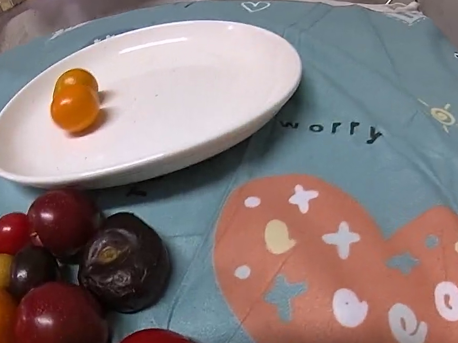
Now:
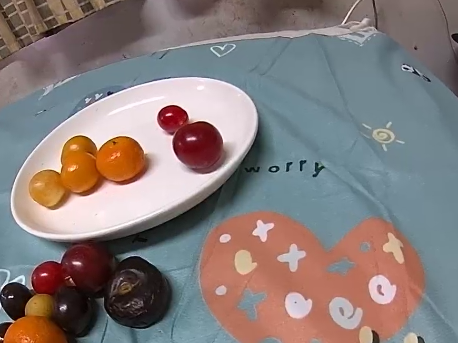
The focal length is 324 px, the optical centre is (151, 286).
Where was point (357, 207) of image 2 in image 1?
[422, 190]
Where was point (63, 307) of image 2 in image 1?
[22, 274]
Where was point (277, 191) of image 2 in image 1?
[321, 154]
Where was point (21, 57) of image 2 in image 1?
[34, 5]
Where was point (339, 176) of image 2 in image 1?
[398, 149]
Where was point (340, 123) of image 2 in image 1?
[394, 92]
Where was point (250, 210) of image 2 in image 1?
[287, 171]
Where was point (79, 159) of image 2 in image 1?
[74, 93]
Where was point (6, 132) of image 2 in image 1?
[4, 74]
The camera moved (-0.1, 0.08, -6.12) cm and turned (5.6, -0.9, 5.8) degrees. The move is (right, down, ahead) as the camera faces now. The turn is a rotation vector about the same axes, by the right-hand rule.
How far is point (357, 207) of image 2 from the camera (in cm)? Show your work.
In image 1: (422, 190)
Lens distortion: too large to triangulate
Depth ≈ 18.6 cm
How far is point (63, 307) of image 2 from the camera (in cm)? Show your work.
In image 1: (22, 274)
Lens distortion: too large to triangulate
Depth ≈ 21.0 cm
